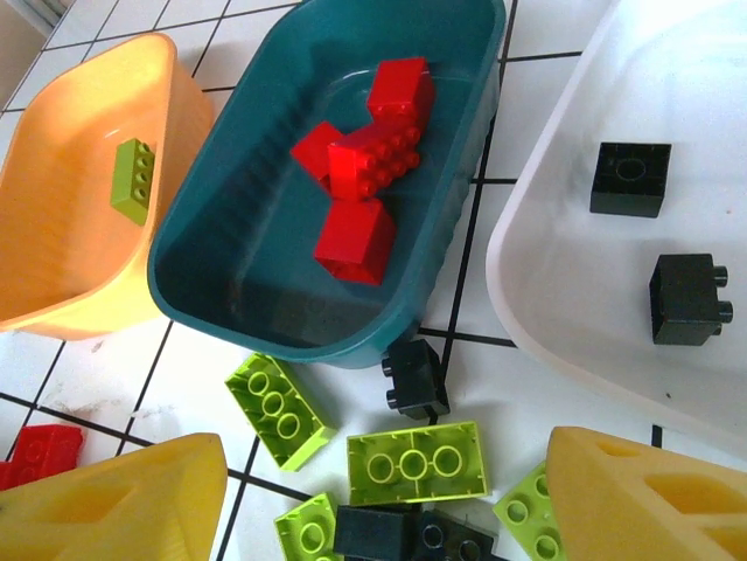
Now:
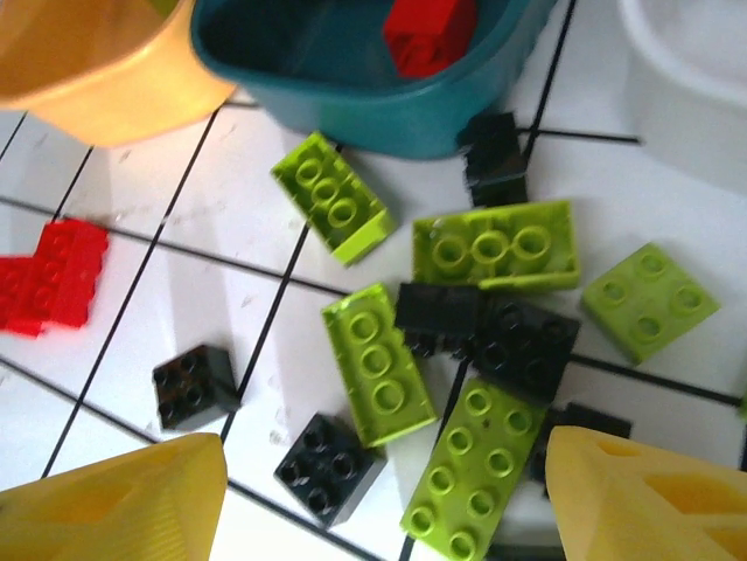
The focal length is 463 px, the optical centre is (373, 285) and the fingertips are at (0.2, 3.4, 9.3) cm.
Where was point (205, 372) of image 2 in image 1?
out of view
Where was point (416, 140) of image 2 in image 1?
[348, 362]
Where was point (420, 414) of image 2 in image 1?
out of view
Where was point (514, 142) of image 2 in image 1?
[428, 361]
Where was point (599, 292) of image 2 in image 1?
[505, 511]
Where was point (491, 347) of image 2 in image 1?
out of view
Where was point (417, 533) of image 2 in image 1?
out of view
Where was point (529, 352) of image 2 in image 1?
out of view
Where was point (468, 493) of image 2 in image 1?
out of view
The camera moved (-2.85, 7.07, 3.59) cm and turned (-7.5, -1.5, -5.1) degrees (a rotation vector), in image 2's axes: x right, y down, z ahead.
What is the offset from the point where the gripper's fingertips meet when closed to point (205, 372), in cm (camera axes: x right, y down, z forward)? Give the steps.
Match in image 1: out of view, so can't triangulate
Estimated depth ≈ 21.3 cm
Right of the camera = (x − centre x) × depth ÷ focal length = (205 − 373) × 21.3 ÷ 463 = -7.7 cm
Down from the camera = (y − centre y) × depth ÷ focal length = (372 − 285) × 21.3 ÷ 463 = 4.0 cm
From the fingertips = (right, down, depth) − fingertips = (-7.7, 4.0, 21.3) − (0.2, 3.4, 9.3) = (-7.9, 0.6, 12.0) cm
Would the fingertips close on that exact spot? no
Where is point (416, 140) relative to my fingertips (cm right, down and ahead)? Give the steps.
Match in image 1: (348, 362)
Lens distortion: small
With the camera's turn undone = (348, 362) rotated by (7.5, 1.5, 5.1) degrees = (356, 299)
Parallax in y = 299 − 140 = 159 px
Pixels from centre = 299 − 285 = 14 px
Depth = (focal length × move down − pixels from centre × move ahead) ÷ parallax = (463 × 7.07 − 14 × 3.59) ÷ 159 = (3273.41 − 50.26) ÷ 159 = 3223.15 ÷ 159 = 20.3 cm
Right of the camera = (x − centre x) × depth ÷ focal length = (416 − 373) × 20.3 ÷ 463 = 1.9 cm
Down from the camera = (y − centre y) × depth ÷ focal length = (140 − 285) × 20.3 ÷ 463 = -6.4 cm
From the fingertips = (right, down, depth) − fingertips = (1.9, -6.4, 20.3) − (0.2, 3.4, 9.3) = (1.7, -9.8, 11.0) cm
Would the fingertips close on that exact spot? no
